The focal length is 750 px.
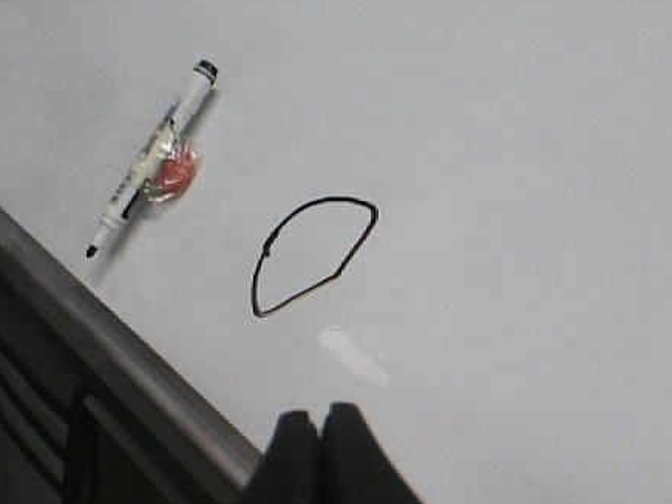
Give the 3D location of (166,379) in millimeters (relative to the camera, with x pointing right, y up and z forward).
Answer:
(-93, -70, 413)

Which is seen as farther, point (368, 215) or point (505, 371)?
point (368, 215)

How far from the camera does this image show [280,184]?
42.9cm

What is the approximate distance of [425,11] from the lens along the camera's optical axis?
16.92 inches

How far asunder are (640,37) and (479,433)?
20.0 centimetres

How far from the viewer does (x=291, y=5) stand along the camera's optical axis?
0.482m

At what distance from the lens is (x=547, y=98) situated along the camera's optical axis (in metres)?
0.371

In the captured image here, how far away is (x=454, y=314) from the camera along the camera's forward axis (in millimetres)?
349

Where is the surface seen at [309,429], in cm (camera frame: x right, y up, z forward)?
(-0.4, -2.5, 10.5)

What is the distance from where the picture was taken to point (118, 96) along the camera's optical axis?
0.531m

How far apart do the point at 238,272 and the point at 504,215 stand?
149mm

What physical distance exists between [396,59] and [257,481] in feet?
1.195

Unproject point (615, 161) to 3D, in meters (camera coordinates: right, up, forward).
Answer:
(0.125, 0.040, 0.342)

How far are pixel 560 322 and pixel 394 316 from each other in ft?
0.254

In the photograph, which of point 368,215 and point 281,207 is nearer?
point 368,215

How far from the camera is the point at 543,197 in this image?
35.1cm

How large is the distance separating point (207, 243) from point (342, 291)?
9.9 centimetres

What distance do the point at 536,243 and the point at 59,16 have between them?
1.464 ft

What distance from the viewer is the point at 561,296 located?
0.329 m

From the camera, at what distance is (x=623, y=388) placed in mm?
303

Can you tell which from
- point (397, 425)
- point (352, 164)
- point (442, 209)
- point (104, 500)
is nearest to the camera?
point (397, 425)

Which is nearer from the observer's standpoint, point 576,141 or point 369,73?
point 576,141

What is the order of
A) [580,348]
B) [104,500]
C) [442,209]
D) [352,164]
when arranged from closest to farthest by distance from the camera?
[580,348]
[442,209]
[352,164]
[104,500]
